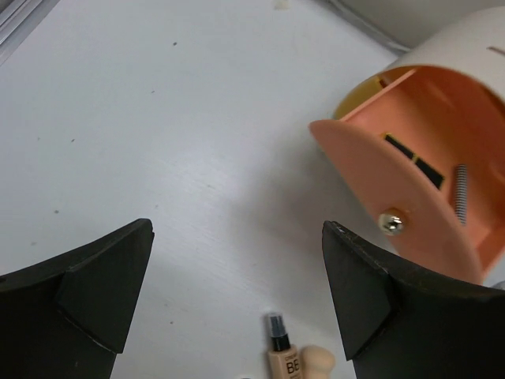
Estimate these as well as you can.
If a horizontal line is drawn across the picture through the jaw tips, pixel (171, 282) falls below it.
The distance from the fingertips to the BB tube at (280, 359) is 29.3 cm.
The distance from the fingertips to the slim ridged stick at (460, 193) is 26.8 cm.
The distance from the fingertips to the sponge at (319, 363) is 32.3 cm.
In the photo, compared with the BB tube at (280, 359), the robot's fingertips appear higher.
